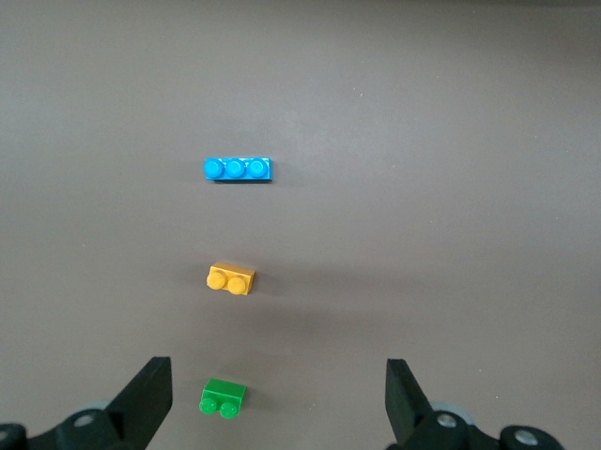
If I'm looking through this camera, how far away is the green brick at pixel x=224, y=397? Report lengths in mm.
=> about 563 mm
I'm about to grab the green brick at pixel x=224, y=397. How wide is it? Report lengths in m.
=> about 0.063 m
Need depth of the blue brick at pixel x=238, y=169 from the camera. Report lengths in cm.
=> about 52.1 cm
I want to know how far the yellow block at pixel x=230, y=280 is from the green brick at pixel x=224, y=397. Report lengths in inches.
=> about 7.5 in
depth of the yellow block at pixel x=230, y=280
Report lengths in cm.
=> about 53.2 cm
